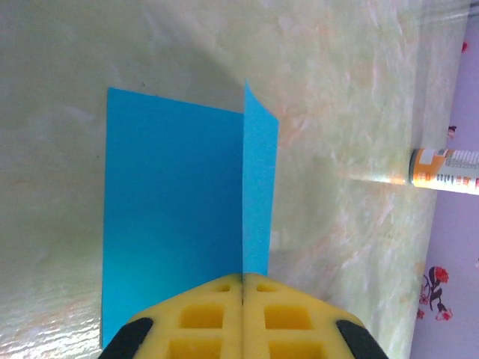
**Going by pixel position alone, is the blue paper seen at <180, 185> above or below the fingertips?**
above

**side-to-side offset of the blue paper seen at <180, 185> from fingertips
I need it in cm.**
left: 2.8

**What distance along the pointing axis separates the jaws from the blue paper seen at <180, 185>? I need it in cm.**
4.2

